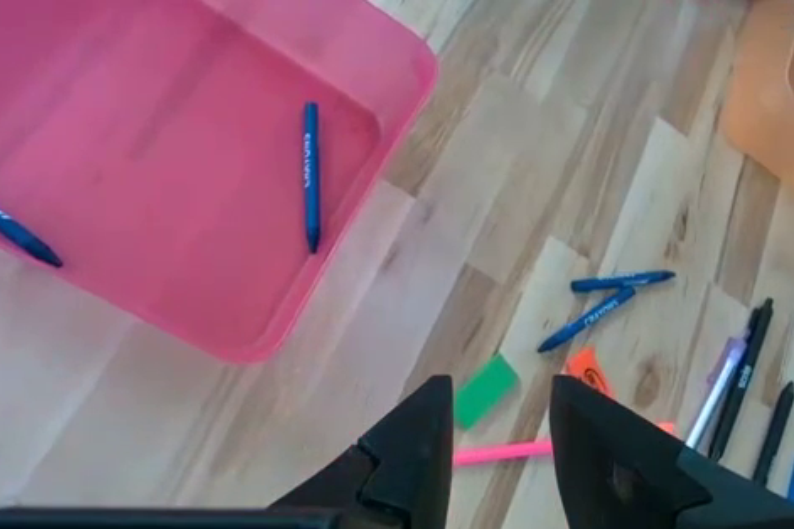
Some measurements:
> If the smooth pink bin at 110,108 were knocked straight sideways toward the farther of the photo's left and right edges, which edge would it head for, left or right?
Right.
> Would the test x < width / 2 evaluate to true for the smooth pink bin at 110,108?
Yes.
